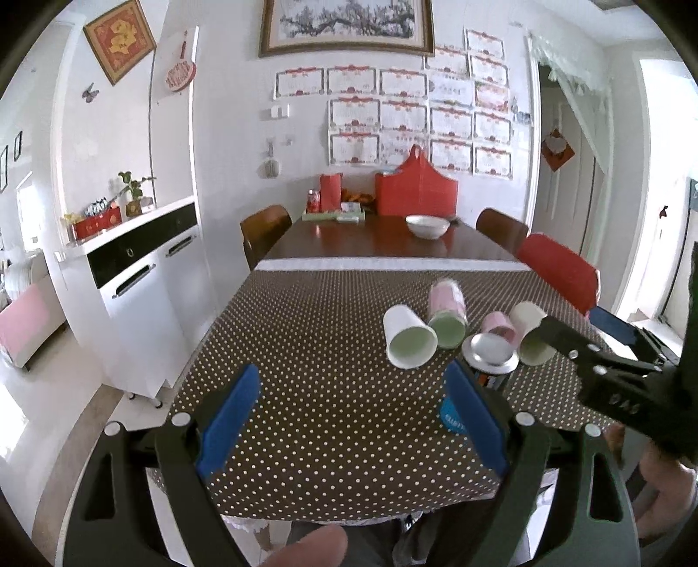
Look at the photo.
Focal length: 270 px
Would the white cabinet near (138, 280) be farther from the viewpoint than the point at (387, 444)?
yes
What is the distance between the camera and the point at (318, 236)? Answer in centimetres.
about 97.5 cm
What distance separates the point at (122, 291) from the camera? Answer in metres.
about 0.820 m
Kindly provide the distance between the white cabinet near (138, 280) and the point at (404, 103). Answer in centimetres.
about 159.7 cm
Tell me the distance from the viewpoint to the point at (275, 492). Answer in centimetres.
about 21.3 cm
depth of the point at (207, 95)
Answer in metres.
about 1.095 m
